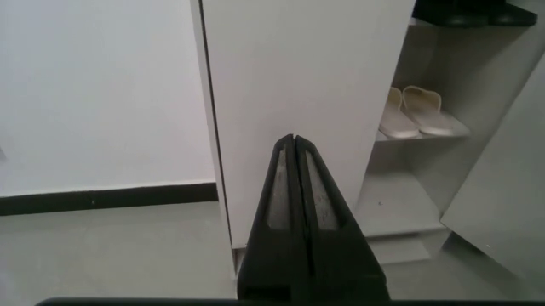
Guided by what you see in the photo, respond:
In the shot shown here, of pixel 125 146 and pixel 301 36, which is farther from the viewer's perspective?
pixel 125 146

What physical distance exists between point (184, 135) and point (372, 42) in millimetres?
487

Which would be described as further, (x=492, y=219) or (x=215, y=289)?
(x=215, y=289)

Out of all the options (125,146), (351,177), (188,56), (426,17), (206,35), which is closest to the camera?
(206,35)

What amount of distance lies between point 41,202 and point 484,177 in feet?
3.362

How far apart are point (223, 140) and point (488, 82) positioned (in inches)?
18.27

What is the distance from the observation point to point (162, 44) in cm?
54.2

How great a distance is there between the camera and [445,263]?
0.689m

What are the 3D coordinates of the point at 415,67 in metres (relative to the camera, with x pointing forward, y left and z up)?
(0.635, -0.325, 0.203)

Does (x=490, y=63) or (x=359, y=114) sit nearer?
(x=359, y=114)

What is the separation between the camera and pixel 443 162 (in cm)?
60.2

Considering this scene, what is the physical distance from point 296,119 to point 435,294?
1.830ft

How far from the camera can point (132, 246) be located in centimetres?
69.5

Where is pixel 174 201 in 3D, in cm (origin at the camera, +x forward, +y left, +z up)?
(78.2, 27.5, -12.5)

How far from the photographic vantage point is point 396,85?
650 millimetres

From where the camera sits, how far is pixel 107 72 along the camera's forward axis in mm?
565

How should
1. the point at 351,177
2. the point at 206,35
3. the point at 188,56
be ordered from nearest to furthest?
the point at 206,35, the point at 351,177, the point at 188,56

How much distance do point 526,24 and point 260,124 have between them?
0.360 metres

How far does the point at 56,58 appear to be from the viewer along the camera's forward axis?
0.538 metres

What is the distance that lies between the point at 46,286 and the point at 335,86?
751 mm

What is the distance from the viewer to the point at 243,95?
333mm

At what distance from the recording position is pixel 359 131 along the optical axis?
0.397 m

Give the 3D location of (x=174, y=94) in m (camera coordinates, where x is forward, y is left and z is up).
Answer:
(0.607, 0.214, 0.134)
